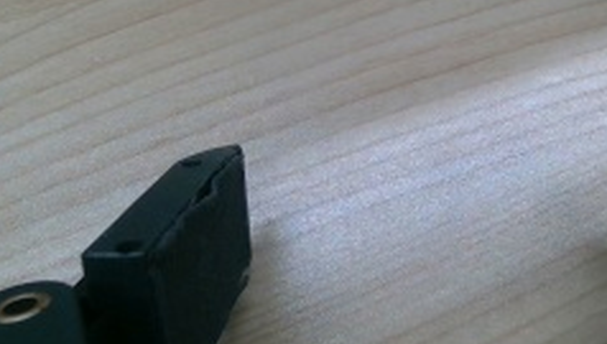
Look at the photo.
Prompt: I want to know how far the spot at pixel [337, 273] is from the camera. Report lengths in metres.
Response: 0.105 metres

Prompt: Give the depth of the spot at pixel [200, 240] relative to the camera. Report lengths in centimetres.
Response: 7.6 centimetres

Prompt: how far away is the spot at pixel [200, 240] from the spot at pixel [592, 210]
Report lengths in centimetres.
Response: 7.6 centimetres

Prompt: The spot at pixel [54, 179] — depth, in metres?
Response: 0.123 metres

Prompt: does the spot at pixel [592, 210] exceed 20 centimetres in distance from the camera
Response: no

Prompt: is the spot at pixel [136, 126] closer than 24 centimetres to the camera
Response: yes

